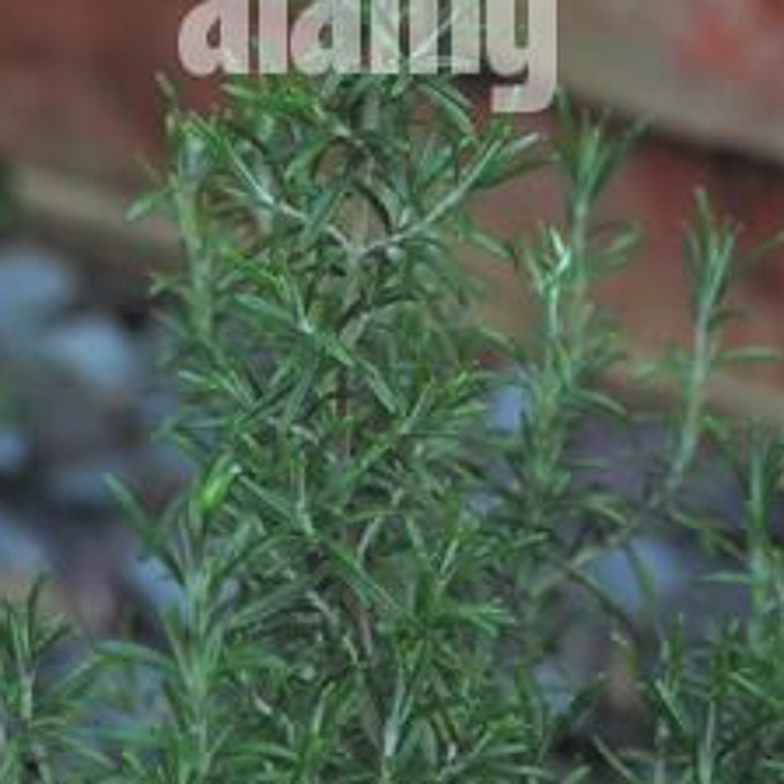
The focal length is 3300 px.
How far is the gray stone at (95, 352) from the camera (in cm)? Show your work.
Endpoints: (43, 331), (137, 389)
True size ≈ 11.5 cm
Size in pixels = √((137 - 43)² + (389 - 331)²) = 110 px
Distance = focal length × true size / size in pixels = 3300 × 11.5 / 110 = 345.0 cm
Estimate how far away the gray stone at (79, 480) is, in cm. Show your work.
Endpoints: (44, 486), (123, 482)
True size ≈ 7.8 cm
Size in pixels = √((123 - 44)² + (486 - 482)²) = 79 px
Distance = focal length × true size / size in pixels = 3300 × 7.8 / 79 = 325.8 cm
